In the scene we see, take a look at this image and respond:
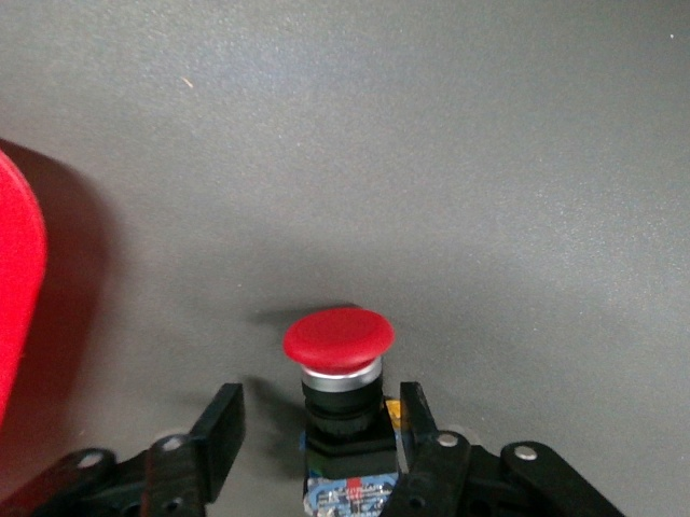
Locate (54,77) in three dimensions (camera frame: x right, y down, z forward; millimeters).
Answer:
(-100, -63, 141)

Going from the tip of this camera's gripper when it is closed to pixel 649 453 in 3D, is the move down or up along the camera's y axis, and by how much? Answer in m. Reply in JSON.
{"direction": "down", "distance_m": 0.020}

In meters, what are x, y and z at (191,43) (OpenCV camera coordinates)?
(-0.053, -0.075, 0.141)

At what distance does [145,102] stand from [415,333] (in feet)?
0.424

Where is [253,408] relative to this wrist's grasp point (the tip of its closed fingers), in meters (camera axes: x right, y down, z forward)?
(-0.028, -0.004, 0.004)

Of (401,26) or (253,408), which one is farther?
(253,408)

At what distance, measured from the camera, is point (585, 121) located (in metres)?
0.151

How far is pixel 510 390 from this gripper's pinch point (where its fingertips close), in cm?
7.8

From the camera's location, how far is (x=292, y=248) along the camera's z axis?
0.156 m

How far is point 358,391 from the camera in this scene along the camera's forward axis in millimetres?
139

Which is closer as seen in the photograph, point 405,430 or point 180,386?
point 405,430

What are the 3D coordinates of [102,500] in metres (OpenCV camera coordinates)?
(-0.060, 0.058, 0.101)

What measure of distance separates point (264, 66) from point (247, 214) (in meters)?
0.052

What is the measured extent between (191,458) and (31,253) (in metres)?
0.080

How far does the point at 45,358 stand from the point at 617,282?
0.733 ft

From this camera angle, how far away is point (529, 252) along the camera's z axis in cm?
16.0

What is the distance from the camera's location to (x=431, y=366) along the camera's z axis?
0.548 ft

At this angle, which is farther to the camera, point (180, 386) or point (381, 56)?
point (180, 386)

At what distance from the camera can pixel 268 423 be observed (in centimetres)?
16.9

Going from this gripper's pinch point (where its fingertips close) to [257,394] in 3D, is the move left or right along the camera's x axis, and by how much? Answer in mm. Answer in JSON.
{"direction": "left", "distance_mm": 26}

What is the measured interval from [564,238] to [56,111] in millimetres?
189

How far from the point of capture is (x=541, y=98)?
149mm

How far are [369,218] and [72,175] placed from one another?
0.349 ft

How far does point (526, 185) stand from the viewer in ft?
0.508

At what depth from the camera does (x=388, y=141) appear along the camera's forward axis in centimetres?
15.0
